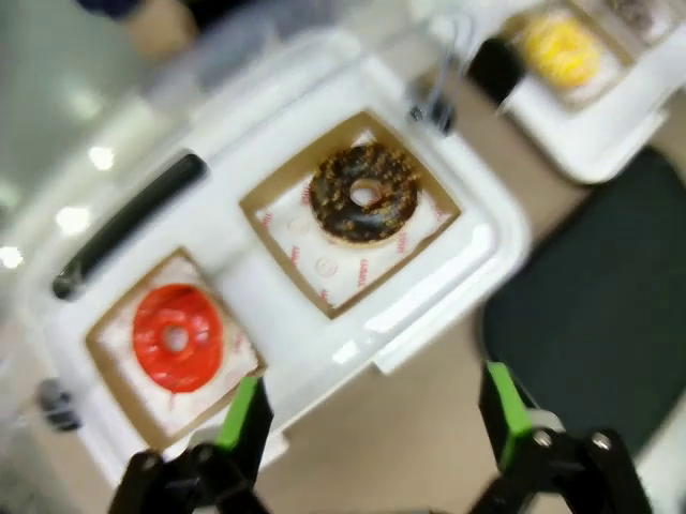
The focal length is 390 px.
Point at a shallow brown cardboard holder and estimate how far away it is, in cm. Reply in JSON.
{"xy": [344, 134], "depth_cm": 33.2}
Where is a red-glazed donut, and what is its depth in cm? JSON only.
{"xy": [177, 321], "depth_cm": 30.2}
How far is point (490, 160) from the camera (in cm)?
35.2
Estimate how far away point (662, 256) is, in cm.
32.9
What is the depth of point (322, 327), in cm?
32.9
